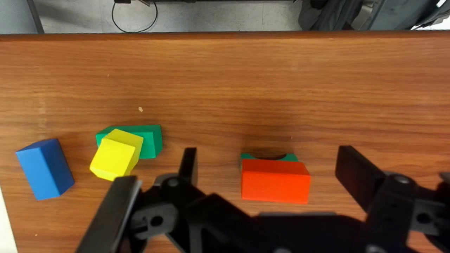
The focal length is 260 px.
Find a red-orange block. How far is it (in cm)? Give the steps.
Pixel: (276, 184)
Opposite edges: (241, 178), (310, 183)
Size in pixels = sqrt((310 - 241)^2 + (183 - 178)^2) = 69 px
Physical size ≈ 6.4 cm
Distance from the camera = focal length * physical size / size in pixels = 260 * 6.4 / 69 = 24.1 cm
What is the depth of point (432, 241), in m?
0.11
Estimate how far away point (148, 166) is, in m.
0.31
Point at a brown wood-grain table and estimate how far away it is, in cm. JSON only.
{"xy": [225, 77], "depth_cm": 27.3}
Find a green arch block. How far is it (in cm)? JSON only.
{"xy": [290, 157], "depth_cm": 28.6}
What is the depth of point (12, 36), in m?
0.28
